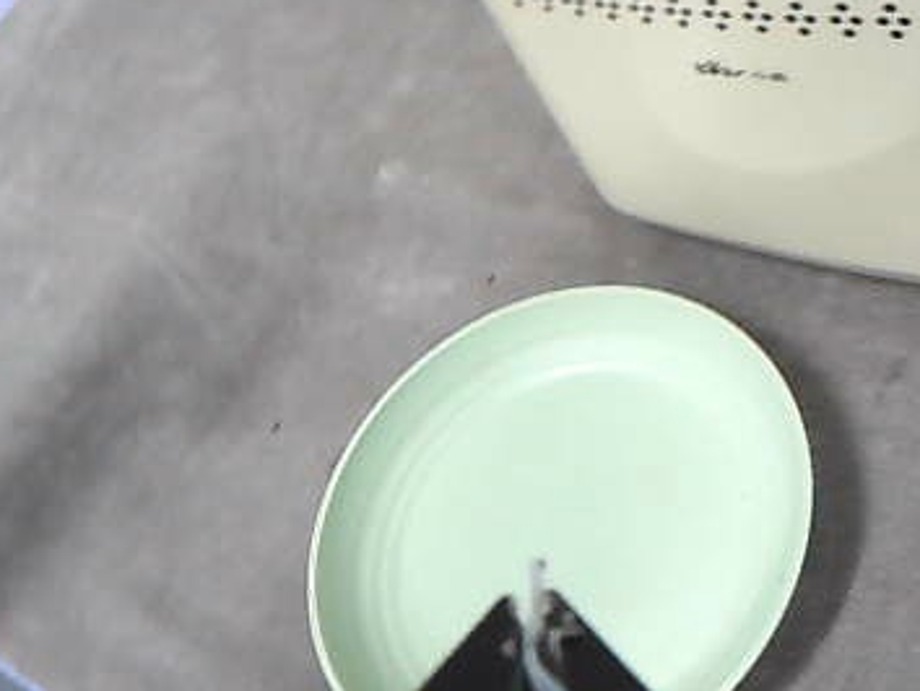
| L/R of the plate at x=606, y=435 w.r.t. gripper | right |
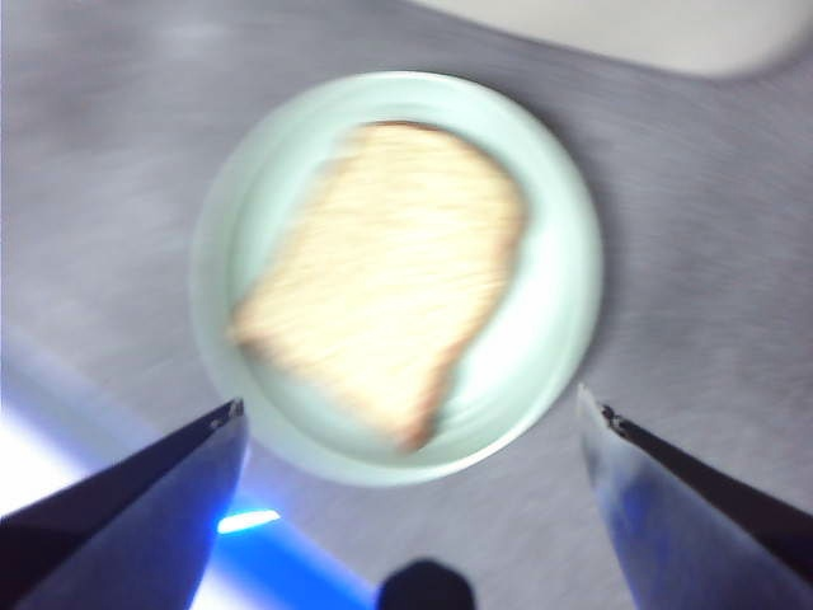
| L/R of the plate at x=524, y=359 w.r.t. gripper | right |
